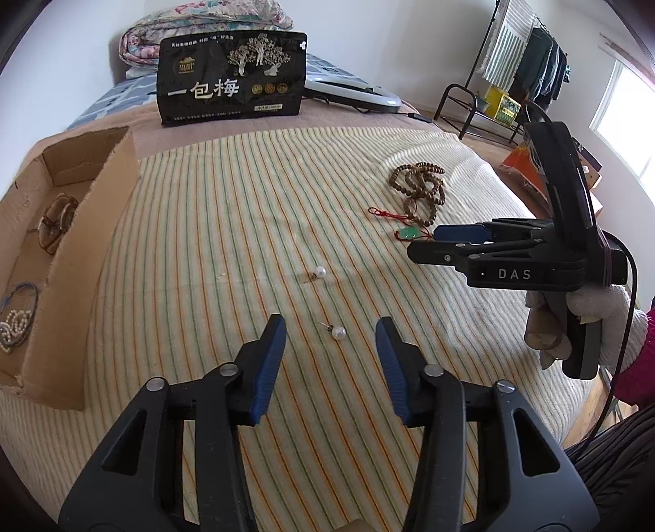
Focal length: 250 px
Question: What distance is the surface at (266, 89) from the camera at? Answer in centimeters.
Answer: 32 centimeters

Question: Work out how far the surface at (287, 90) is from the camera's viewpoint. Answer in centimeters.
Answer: 33 centimeters

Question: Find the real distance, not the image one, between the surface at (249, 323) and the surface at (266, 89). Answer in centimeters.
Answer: 35 centimeters

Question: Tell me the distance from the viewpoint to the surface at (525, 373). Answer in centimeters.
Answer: 16 centimeters

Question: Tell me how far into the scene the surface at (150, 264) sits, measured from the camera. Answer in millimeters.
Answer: 158 millimeters

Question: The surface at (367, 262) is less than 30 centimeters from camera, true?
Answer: yes

